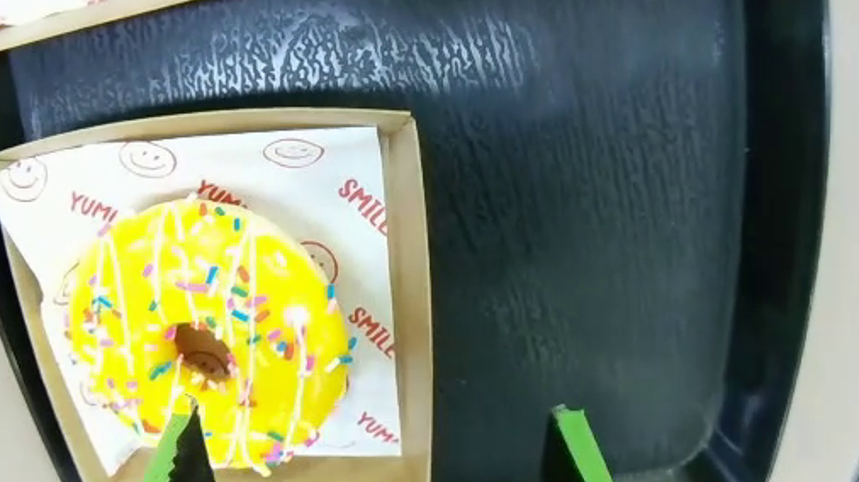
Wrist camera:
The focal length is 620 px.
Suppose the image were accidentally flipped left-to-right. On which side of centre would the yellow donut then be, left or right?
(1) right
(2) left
(1) right
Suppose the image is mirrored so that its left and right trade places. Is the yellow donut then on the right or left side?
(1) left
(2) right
(2) right
